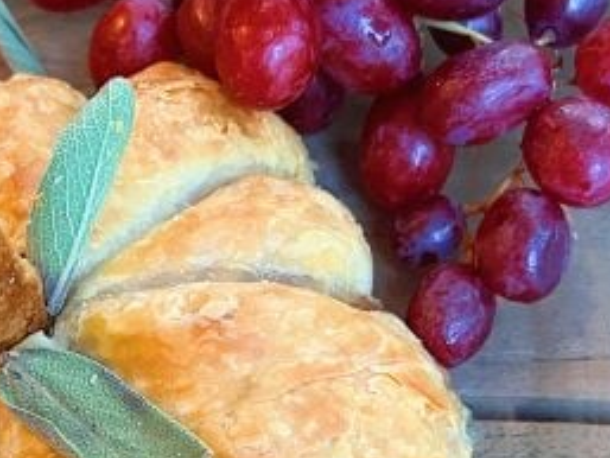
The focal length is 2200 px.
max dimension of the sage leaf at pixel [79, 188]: 4.1 cm
